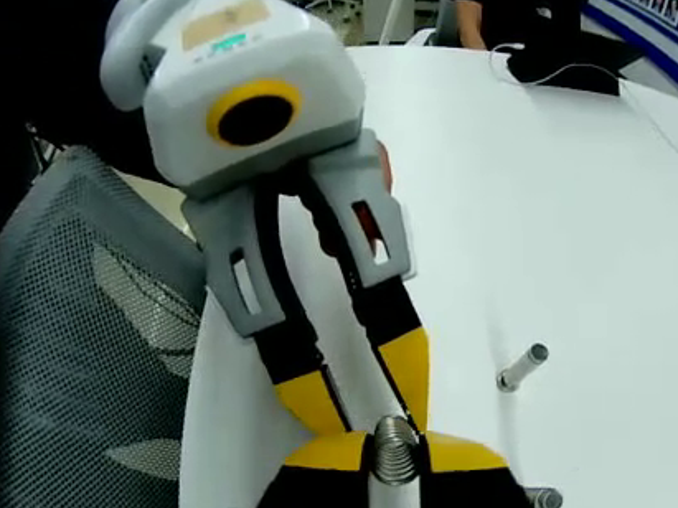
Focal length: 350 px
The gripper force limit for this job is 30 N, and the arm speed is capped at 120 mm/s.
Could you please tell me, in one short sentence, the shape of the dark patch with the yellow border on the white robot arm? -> The dark patch is oval.
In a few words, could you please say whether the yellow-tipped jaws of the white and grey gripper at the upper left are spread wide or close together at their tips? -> Close together at the tips
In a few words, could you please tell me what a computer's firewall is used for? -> Blocking unwanted network traffic
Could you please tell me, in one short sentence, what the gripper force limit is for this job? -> The gripper force limit is 30 N.
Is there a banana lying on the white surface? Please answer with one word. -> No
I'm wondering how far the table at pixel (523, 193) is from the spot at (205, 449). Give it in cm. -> 35.0 cm.
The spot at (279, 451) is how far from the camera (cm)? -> 19.7 cm.
